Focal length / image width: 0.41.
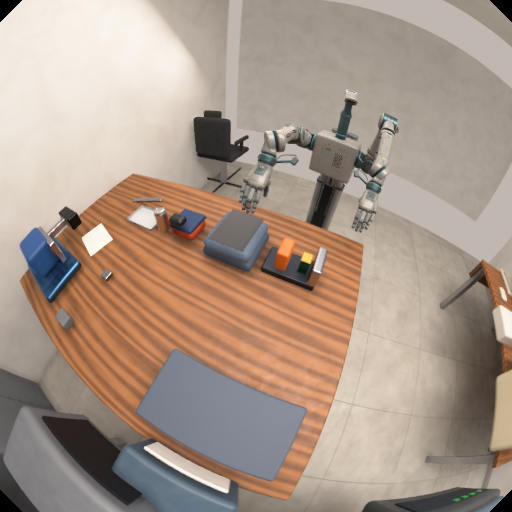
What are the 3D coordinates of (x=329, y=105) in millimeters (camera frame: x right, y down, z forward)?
(1454, -2977, 3206)

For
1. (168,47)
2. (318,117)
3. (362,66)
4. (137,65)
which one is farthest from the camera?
(318,117)

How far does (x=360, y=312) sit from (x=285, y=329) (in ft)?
3.841

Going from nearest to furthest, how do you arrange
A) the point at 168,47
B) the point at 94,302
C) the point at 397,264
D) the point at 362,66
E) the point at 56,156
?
the point at 94,302 < the point at 56,156 < the point at 168,47 < the point at 397,264 < the point at 362,66

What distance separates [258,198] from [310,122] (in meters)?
4.125

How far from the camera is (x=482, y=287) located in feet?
5.848

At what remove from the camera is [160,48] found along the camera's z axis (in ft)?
3.189

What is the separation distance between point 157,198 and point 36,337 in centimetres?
150.6

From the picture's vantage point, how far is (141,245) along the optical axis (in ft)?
3.089

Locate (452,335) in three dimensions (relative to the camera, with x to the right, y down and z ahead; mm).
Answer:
(2062, 834, 1382)

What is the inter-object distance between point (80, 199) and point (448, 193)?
5990 millimetres

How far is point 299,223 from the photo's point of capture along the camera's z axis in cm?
110.7

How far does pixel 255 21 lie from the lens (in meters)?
2.245

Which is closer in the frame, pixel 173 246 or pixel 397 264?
pixel 173 246

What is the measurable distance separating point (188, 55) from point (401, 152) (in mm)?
4095

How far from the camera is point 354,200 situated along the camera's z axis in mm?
2654

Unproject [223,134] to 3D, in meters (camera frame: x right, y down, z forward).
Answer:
(-0.317, -1.183, 1.782)

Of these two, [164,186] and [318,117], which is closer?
[164,186]

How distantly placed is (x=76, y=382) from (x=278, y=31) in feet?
19.005

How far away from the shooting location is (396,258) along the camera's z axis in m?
2.005

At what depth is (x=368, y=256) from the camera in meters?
1.992

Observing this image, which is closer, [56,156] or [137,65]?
[56,156]

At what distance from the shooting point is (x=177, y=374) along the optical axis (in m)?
0.521
